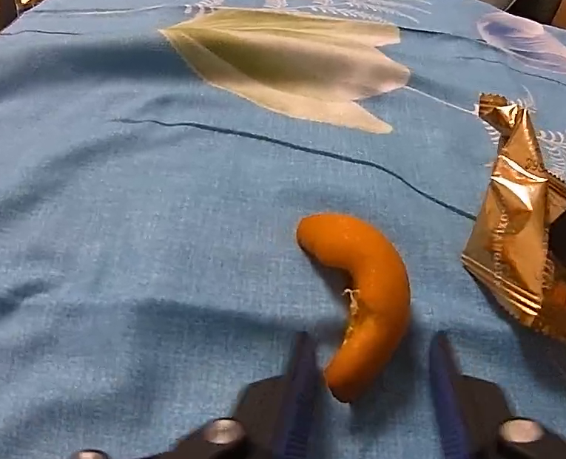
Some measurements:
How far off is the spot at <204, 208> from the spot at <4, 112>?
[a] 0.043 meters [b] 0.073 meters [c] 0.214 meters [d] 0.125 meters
[d]
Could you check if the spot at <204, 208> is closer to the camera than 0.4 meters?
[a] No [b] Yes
[b]
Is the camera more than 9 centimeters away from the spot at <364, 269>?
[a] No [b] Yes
[b]
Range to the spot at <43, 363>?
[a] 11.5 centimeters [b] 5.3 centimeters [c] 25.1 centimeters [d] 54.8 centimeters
[a]
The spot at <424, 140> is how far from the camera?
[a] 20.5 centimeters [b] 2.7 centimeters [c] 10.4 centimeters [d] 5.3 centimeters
[a]
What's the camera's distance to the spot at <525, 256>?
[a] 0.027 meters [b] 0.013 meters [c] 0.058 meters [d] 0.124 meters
[d]
